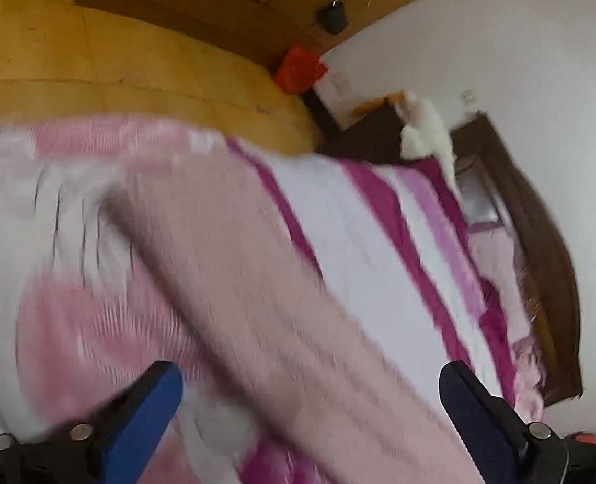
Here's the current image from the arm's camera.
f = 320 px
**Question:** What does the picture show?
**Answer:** A gripper is above a bed with a dusty-pink cloth item lying on its pink, white and magenta bedding.

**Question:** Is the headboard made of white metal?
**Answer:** No, it looks like dark brown wood.

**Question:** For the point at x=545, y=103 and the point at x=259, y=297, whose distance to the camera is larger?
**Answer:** point at x=545, y=103

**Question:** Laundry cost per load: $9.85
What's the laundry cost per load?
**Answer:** $9.85

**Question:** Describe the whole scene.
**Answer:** A tilted, slightly blurry view shows a bed covered with a striped and patterned bedspread in white, pink and magenta, with a dusty-pink piece of fabric lying on it. A dark wooden headboard stands against a pale wall, with a white object on a dark piece of furniture beside it. Two dark gripper fingers show at the bottom, and a yellowish-brown floor with a red object is at the top.

